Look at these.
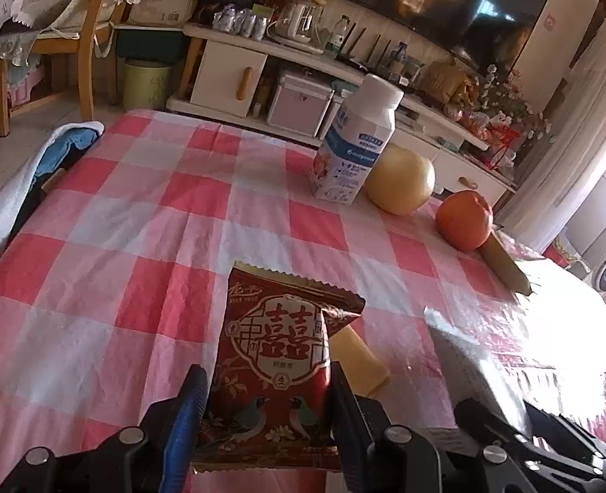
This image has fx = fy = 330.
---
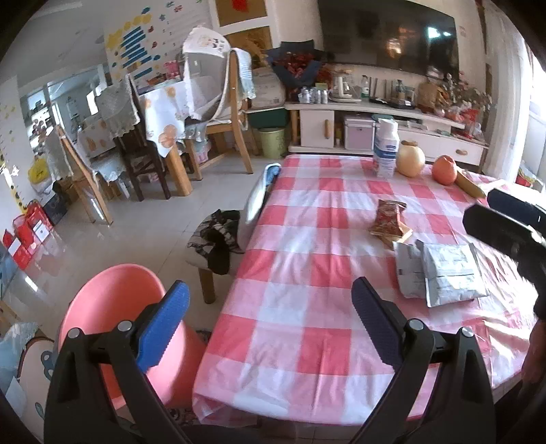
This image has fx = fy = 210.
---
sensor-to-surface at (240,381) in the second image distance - 17.4 cm
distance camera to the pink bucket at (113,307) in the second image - 26.5 cm
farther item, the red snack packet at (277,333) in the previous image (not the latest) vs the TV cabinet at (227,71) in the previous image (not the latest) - the TV cabinet
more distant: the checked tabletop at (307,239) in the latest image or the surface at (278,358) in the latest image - the checked tabletop at (307,239) in the latest image
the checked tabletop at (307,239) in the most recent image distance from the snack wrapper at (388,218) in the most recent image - 13.7 cm
